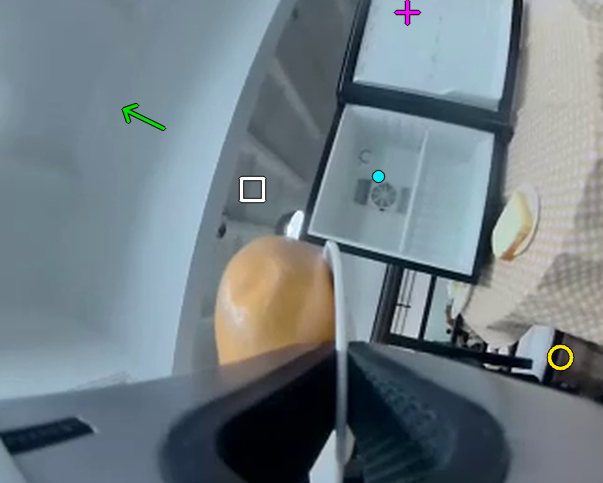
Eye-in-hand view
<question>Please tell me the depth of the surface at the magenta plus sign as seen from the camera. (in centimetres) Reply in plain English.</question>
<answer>The distance between the camera and the surface at the magenta plus sign comes out to 56cm.</answer>
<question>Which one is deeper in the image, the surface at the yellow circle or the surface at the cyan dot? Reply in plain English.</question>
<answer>Between the surface at the cyan dot and the surface at the yellow circle, the one lying at greater depth is the surface at the yellow circle.</answer>
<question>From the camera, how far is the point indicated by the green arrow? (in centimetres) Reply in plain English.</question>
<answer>The distance between the lens and the point indicated by the green arrow is 205cm.</answer>
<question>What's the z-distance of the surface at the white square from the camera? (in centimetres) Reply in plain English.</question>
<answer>The surface at the white square has a depth from the camera of 448cm.</answer>
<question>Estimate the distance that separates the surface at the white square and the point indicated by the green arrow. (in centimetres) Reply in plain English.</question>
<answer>Measured in 3D, the distance from the surface at the white square to the point indicated by the green arrow is 255cm.</answer>
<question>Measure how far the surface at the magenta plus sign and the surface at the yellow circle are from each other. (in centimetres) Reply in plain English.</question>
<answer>The surface at the magenta plus sign and the surface at the yellow circle are 180cm apart.</answer>
